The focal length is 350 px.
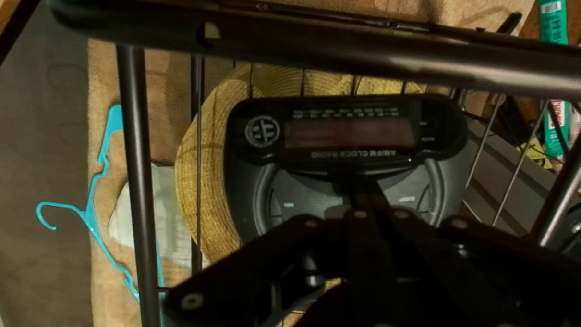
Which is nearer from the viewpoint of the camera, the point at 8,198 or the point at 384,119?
the point at 384,119

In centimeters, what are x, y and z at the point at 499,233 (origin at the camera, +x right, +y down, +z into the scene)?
(6.8, 2.3, 11.4)

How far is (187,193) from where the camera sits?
0.419 m

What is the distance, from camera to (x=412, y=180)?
0.185 metres

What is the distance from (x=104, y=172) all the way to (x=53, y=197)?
1174 mm

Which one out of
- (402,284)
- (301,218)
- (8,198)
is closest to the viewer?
(402,284)

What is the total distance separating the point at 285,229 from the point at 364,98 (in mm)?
110

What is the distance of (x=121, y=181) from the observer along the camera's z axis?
1.905ft

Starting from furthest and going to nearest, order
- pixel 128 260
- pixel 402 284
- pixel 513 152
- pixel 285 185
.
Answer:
pixel 128 260, pixel 513 152, pixel 285 185, pixel 402 284

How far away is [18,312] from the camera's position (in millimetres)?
1785

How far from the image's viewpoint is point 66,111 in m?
1.344

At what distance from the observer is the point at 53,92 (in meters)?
1.313

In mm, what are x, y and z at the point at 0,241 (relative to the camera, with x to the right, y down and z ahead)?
(-1303, 351, 1600)

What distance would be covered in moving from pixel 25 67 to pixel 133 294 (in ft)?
3.491

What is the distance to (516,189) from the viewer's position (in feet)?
1.210

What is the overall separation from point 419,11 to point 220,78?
29.5cm

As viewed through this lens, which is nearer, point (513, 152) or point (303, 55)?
point (303, 55)

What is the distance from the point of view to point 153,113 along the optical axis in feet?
1.756

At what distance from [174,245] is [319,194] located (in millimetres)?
492

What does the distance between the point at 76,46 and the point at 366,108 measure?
1371 mm

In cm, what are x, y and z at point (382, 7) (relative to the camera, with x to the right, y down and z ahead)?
(12.7, -21.4, 48.4)

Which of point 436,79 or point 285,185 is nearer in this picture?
point 436,79

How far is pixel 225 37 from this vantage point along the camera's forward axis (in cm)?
12.0
